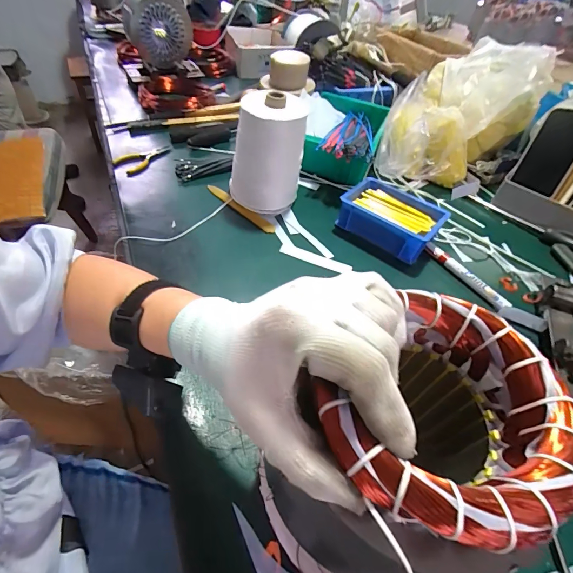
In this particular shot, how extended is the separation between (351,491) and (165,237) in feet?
1.486

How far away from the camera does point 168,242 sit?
1.679ft

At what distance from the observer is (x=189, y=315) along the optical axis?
0.754 feet

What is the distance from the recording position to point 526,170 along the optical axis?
0.637 m

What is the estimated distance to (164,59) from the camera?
2.826 feet

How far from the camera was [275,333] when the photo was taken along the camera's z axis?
168 millimetres

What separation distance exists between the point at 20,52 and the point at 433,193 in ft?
7.862

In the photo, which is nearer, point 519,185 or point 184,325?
point 184,325

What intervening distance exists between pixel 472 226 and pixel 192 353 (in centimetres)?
57.6

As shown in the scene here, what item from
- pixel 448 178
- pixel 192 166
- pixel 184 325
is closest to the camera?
pixel 184 325

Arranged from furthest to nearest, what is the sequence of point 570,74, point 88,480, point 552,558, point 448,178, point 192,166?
point 570,74, point 448,178, point 192,166, point 88,480, point 552,558

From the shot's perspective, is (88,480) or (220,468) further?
(88,480)

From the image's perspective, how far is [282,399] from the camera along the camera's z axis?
0.574 feet

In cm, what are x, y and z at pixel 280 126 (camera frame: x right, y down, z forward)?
(-1.4, -23.8, 50.7)

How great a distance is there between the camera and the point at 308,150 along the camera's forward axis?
613 mm

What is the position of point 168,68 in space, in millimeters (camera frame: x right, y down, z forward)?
(-323, -582, 878)

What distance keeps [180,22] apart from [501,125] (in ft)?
2.484

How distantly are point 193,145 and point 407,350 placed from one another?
2.070 ft

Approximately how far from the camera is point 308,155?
0.618m

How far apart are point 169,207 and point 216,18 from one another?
0.971m

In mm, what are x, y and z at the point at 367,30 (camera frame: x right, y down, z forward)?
(237, -783, 1077)

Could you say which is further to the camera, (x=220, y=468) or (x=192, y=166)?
(x=192, y=166)

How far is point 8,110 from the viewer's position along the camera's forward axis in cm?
123.4
